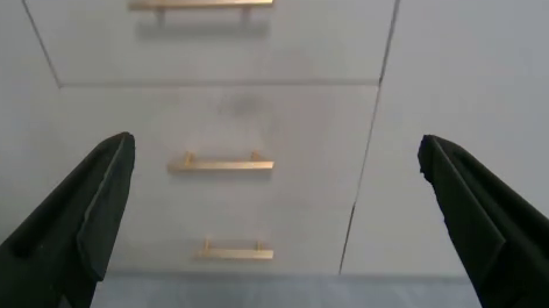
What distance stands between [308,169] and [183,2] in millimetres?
307

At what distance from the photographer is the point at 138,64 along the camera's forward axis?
446mm

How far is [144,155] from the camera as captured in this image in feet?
1.80

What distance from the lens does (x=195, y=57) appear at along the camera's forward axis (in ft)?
1.45

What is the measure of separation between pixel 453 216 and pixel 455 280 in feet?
2.64

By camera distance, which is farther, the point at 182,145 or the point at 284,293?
the point at 284,293

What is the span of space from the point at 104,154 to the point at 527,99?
550 mm

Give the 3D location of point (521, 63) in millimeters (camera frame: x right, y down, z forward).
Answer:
(293, -108, 466)

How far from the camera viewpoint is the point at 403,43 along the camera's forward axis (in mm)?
441

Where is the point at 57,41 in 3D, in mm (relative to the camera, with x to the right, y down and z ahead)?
(-250, -130, 421)

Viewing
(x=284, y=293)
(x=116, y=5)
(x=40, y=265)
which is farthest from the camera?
(x=284, y=293)

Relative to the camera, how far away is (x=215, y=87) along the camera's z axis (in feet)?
1.55

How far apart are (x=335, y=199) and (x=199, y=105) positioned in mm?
282

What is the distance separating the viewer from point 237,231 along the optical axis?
693 millimetres

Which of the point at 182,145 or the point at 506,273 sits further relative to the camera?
the point at 182,145

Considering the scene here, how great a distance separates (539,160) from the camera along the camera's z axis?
1.938 feet

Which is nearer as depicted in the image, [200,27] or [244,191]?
[200,27]

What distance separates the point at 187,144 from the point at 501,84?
417 mm

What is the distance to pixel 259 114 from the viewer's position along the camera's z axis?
1.662 feet

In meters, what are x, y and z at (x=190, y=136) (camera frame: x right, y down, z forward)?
(-0.119, -0.025, 0.529)

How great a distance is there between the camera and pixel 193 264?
787 mm

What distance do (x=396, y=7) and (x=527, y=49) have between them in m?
0.17

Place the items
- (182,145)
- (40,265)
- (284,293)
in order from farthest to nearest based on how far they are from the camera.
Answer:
(284,293)
(182,145)
(40,265)
